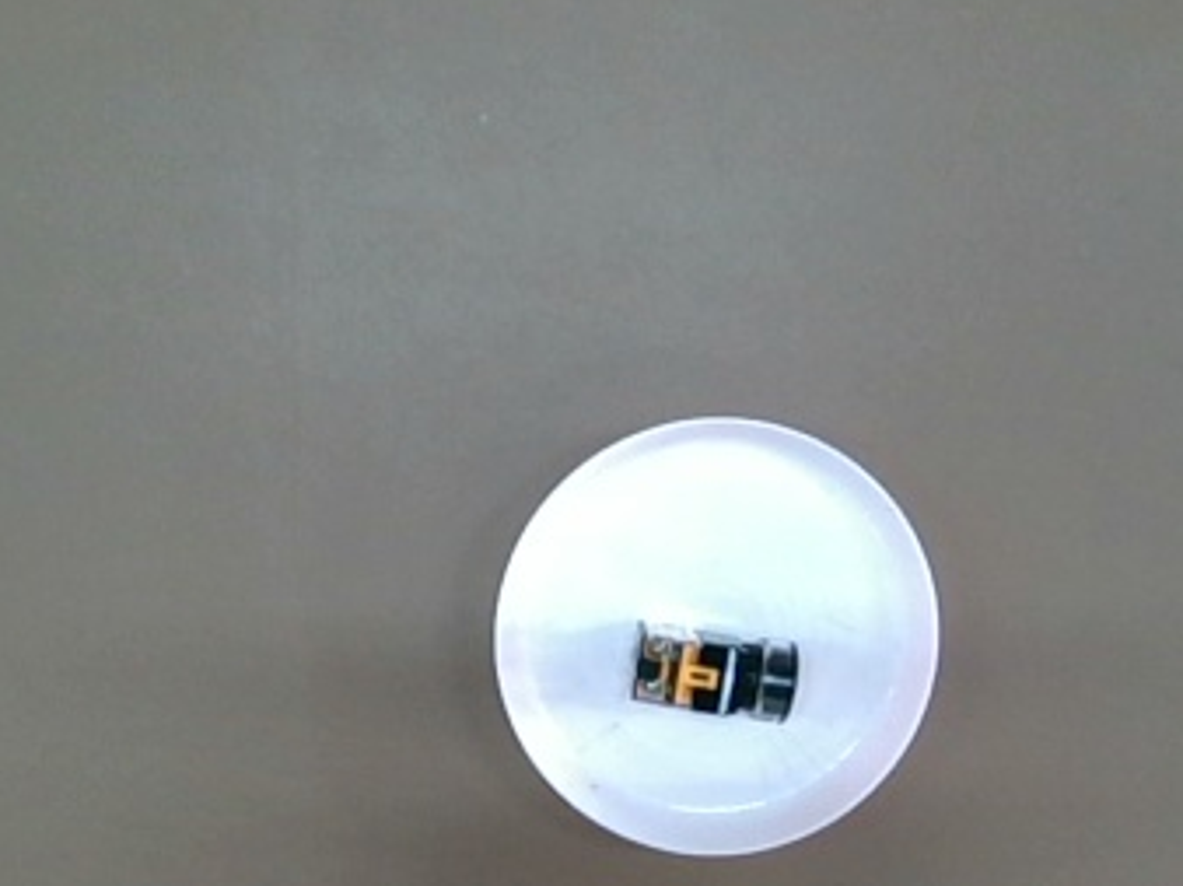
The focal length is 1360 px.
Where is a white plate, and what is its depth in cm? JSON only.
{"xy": [740, 530], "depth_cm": 57.6}
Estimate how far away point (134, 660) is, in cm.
58.0
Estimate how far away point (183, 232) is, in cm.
55.6
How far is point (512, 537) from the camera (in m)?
0.576
